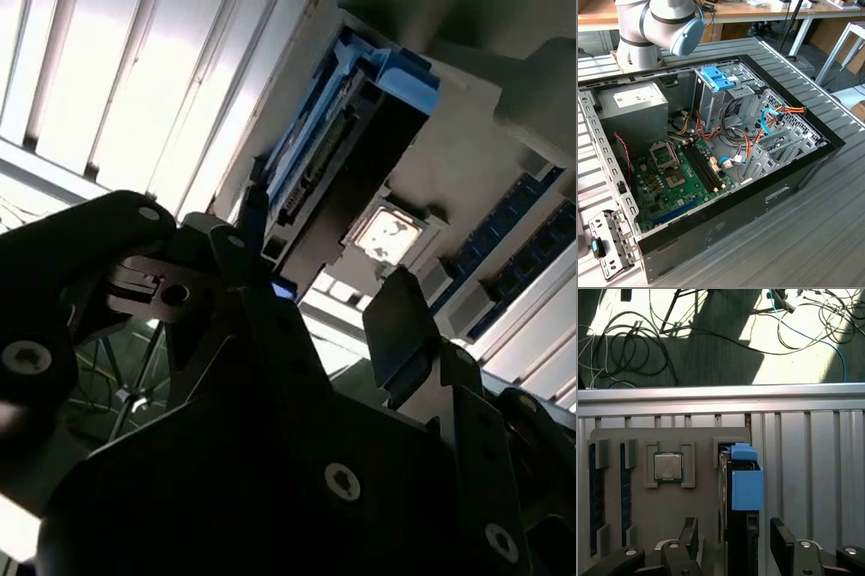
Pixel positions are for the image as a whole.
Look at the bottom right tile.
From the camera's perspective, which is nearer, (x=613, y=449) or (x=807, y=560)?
(x=807, y=560)

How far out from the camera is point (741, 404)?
12.40 inches

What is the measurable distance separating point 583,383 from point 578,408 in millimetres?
988

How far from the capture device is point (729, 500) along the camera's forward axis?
157mm

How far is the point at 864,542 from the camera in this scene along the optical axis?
31.5cm

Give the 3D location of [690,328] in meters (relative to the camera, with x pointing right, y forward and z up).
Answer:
(-0.150, 1.150, 0.504)

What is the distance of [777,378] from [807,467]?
0.906 m

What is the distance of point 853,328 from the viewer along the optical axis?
1.152 metres

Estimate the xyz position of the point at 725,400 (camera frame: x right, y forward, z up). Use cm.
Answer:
(0.5, 31.8, 4.3)

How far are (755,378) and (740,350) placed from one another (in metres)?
0.152

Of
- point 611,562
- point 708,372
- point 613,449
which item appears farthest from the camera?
point 708,372

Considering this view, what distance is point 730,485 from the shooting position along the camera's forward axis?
0.156 m

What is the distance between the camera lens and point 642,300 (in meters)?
1.152

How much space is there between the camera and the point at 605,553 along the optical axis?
28.7 cm

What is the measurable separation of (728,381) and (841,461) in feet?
2.923

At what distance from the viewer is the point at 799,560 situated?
9.3cm

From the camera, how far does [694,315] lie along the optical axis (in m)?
1.150

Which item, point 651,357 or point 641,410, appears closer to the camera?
point 641,410

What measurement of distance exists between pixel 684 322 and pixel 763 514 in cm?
108.3

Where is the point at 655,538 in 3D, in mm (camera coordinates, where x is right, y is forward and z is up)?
(-86, 305, -138)

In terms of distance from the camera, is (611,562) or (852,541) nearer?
(611,562)

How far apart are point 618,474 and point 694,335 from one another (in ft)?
3.272

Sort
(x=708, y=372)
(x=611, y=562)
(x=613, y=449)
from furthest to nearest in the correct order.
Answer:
(x=708, y=372) > (x=613, y=449) > (x=611, y=562)
